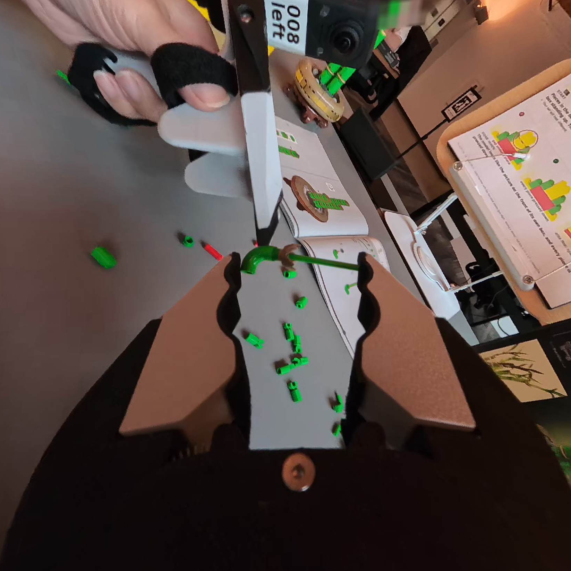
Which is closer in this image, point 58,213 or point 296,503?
point 296,503

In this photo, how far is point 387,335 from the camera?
8.2 centimetres

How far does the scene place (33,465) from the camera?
0.118 m

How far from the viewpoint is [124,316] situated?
0.162 metres

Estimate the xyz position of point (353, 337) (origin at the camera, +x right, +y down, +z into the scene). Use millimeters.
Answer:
(72, 53, 287)

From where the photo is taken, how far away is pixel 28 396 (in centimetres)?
12.6

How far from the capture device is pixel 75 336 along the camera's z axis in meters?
0.144

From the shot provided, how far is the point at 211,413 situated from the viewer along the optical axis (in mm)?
68

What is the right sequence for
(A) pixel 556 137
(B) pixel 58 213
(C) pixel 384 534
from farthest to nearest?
(A) pixel 556 137
(B) pixel 58 213
(C) pixel 384 534

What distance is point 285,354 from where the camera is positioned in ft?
0.727

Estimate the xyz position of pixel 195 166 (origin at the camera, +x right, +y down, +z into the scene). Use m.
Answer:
(-0.059, -0.079, 0.189)

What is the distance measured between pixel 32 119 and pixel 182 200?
9.1 centimetres

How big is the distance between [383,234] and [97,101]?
1.335 ft

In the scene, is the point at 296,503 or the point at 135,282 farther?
the point at 135,282

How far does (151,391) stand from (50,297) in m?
0.111

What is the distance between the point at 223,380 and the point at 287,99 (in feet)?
1.629

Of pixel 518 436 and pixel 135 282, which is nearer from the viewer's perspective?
pixel 518 436

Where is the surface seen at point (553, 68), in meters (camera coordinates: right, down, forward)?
(0.389, -0.312, 0.368)

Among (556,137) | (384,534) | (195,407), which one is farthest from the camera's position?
(556,137)

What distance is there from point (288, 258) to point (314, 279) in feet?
0.497

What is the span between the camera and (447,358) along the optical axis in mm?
74

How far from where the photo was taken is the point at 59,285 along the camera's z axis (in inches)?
5.85

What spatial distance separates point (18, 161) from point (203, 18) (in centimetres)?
13.6
